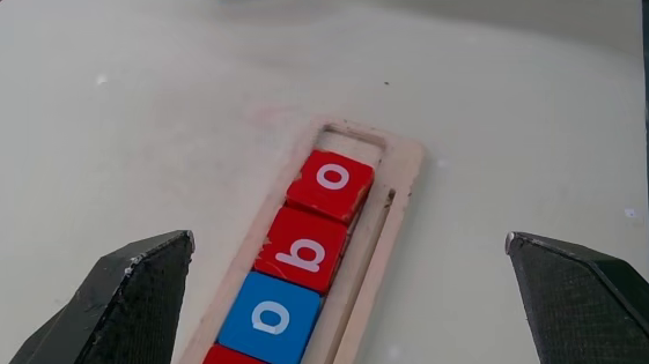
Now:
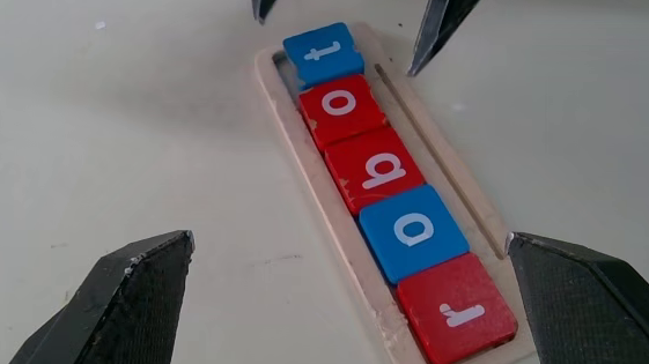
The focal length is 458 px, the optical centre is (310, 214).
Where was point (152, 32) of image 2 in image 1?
[175, 76]
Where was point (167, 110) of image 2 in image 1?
[179, 152]
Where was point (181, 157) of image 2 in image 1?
[187, 200]
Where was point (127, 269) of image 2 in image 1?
on the gripper
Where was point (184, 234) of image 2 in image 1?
on the gripper
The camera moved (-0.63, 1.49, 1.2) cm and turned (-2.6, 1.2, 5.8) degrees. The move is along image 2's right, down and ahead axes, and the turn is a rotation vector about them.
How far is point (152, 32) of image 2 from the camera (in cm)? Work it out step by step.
Same point in image 1: (175, 76)
Lens distortion: small
Without the rotation = (175, 76) rotated by (2.6, -1.2, -5.8) degrees = (148, 67)
Disparity in y = 67 - 32 = 35 px
Pixels from centre = 67 - 214 = -147 px
Depth = (focal length × move down - pixels from centre × move ahead) / disparity = (458 × 1.49 - (-147) × 1.2) / 35 = (682.42 - (-176.4)) / 35 = 858.82 / 35 = 24.5 cm
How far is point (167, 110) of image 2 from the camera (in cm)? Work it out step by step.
Same point in image 1: (179, 152)
Lens distortion: small
Without the rotation = (179, 152) rotated by (2.6, -1.2, -5.8) degrees = (161, 145)
Disparity in y = 145 - 110 = 35 px
Pixels from centre = 145 - 214 = -69 px
Depth = (focal length × move down - pixels from centre × move ahead) / disparity = (458 × 1.49 - (-69) × 1.2) / 35 = (682.42 - (-82.8)) / 35 = 765.22 / 35 = 21.9 cm
